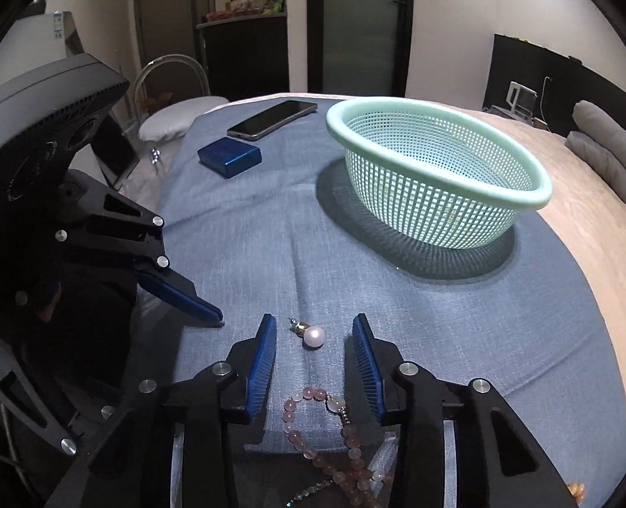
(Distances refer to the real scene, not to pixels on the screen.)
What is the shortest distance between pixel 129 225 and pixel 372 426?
167mm

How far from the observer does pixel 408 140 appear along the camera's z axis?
0.264 meters

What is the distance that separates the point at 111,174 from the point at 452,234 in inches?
74.02

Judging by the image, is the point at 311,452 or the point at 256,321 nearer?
the point at 311,452

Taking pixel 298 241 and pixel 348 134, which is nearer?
pixel 348 134

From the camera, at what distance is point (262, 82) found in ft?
4.182

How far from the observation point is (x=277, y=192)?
234 millimetres

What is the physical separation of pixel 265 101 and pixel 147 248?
49.3 centimetres

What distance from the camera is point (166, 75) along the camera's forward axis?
1.666 metres

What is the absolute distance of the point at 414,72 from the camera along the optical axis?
4.304 feet

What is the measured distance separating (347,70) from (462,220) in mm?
1629

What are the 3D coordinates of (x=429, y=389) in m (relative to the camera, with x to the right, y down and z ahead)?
(0.037, 0.042, 0.065)

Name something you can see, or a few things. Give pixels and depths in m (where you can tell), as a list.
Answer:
- blue box (230,156): 0.271 m
- black phone (272,119): 0.378 m
- pink bead necklace (332,445)
- pearl earring (311,335): 0.135 m
- mint green mesh basket (435,182)

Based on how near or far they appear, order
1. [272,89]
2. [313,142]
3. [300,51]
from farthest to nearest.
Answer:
[272,89]
[300,51]
[313,142]

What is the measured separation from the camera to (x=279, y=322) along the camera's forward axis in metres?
0.147

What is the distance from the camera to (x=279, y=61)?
119.2 centimetres

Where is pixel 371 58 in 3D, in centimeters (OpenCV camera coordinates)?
(37.6, -125.9, 124.1)

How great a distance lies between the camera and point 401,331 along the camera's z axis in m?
0.138
